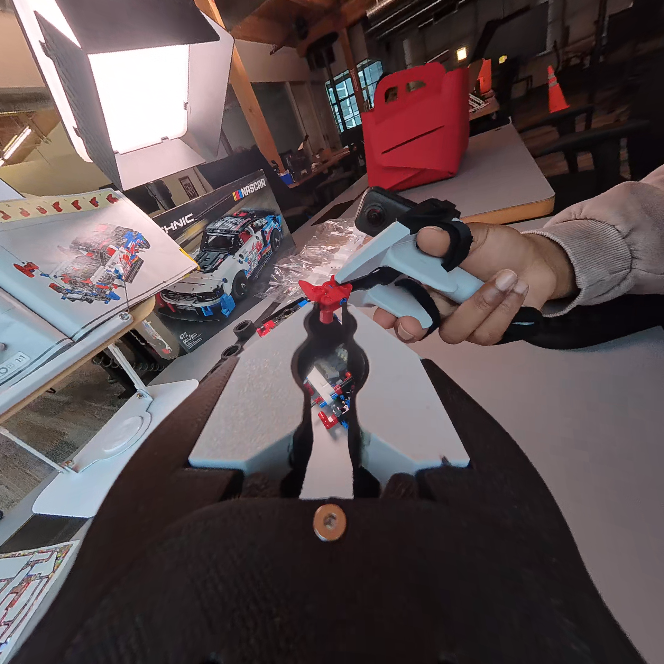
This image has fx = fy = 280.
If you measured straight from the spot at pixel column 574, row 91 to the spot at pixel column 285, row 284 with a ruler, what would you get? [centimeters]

Around 538.0 cm.

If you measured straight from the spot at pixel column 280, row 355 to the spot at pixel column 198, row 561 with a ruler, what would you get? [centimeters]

Around 5.9 cm.

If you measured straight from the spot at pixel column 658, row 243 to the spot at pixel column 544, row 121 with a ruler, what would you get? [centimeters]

Around 131.5 cm.

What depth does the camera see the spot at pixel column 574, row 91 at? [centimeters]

Close to 364.9 cm.

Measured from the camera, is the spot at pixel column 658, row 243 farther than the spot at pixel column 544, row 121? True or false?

False.

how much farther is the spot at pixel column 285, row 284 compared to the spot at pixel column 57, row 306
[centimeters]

The gap is 30.9 cm.

